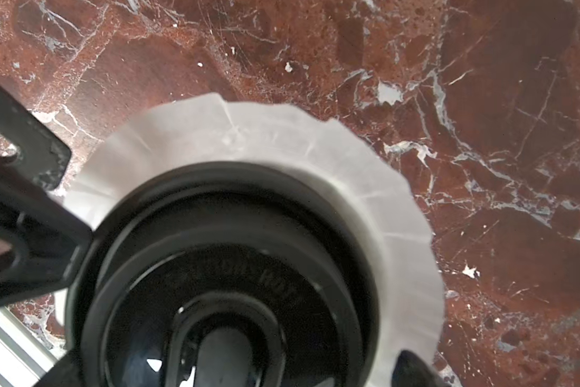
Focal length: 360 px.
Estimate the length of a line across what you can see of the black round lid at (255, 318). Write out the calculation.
True span ~ 8.3 cm
Edge pixels: (68, 318), (372, 318)
Apparent span = 372 - 68 = 304 px
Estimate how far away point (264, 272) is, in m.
0.087
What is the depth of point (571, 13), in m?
0.261
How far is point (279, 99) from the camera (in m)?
0.266
